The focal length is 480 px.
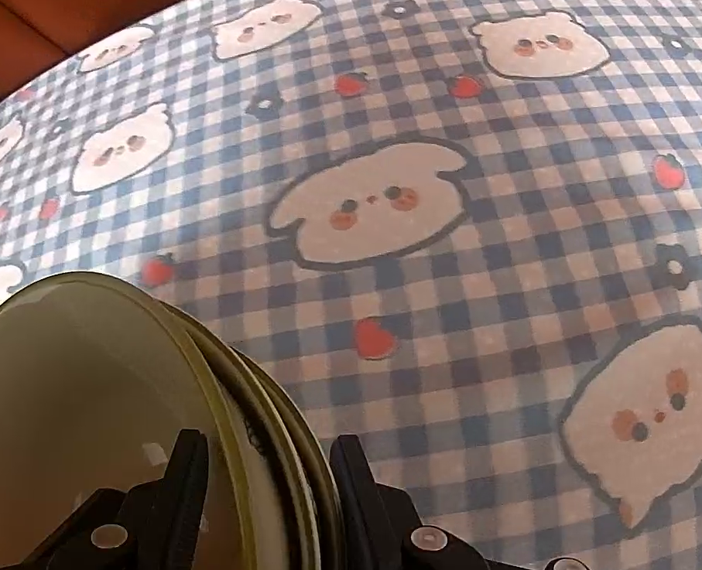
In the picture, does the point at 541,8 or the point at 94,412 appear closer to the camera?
the point at 94,412

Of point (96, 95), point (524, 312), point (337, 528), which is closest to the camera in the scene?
point (337, 528)

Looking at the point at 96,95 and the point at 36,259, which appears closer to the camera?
the point at 36,259

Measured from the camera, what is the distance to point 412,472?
0.20 m

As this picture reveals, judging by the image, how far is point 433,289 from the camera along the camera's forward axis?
237 millimetres

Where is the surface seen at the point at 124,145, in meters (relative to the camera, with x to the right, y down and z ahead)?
(-0.178, -0.118, 0.343)

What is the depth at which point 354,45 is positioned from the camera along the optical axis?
33.1 cm

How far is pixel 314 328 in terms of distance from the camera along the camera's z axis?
242 mm

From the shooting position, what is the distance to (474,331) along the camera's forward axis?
22.5cm

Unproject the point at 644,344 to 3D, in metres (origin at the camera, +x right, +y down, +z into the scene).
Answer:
(0.147, 0.025, 0.204)

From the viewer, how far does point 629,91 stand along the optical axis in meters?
0.27

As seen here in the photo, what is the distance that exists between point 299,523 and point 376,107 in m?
0.27

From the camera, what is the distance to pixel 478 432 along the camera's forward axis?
8.05 inches

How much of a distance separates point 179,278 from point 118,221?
81 mm

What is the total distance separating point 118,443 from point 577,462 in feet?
0.62

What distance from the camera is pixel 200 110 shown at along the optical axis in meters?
0.34

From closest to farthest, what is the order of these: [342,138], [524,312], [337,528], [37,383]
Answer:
[337,528], [37,383], [524,312], [342,138]

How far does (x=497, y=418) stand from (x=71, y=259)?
29.7cm

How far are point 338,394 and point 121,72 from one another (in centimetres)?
38.0

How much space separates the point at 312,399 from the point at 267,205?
0.400 feet

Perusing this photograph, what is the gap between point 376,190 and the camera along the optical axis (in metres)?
0.27

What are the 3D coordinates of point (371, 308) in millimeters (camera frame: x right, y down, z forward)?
(11, 12, 241)

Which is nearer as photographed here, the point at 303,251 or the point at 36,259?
the point at 303,251
